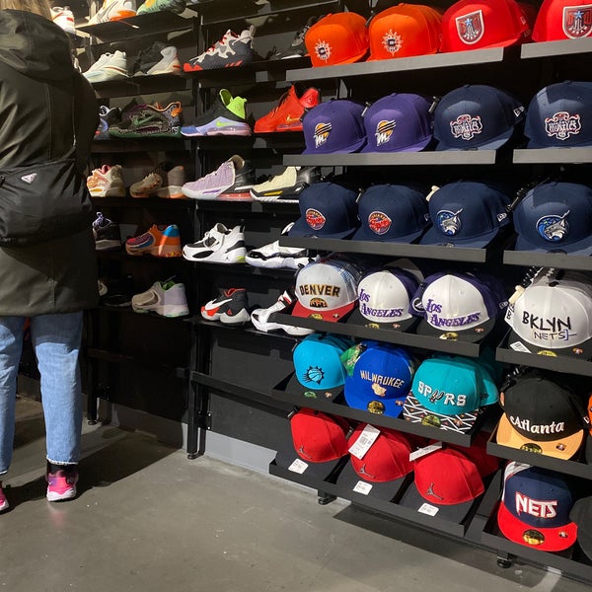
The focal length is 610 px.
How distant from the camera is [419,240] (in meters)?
2.02

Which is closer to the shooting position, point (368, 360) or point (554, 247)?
point (554, 247)

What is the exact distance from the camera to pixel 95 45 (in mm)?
3281

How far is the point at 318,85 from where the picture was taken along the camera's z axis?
252cm

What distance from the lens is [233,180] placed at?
2654 mm

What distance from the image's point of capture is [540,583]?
2061 mm

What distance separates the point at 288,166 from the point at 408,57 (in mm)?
652

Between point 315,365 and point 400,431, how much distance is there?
0.39 metres

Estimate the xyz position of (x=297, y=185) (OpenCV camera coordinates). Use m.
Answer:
(0.01, -0.45, 2.46)

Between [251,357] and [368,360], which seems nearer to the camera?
[368,360]

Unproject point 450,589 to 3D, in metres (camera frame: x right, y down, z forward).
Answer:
(0.51, 0.98, 2.02)

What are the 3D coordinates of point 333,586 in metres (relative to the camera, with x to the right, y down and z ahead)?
(0.12, 0.97, 2.03)

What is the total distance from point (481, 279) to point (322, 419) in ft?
2.62

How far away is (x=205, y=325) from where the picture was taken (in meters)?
2.86

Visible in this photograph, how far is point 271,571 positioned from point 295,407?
64 cm

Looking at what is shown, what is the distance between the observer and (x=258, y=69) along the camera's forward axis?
2.59 metres

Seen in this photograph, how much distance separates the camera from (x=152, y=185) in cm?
293

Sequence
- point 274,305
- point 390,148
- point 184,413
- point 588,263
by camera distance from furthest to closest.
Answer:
point 184,413
point 274,305
point 390,148
point 588,263

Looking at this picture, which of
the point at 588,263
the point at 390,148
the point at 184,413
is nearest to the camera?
the point at 588,263

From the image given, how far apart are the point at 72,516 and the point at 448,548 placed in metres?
1.46

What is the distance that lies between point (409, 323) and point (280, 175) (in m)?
0.93

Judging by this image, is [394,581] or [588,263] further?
[394,581]

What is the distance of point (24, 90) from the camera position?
217 centimetres
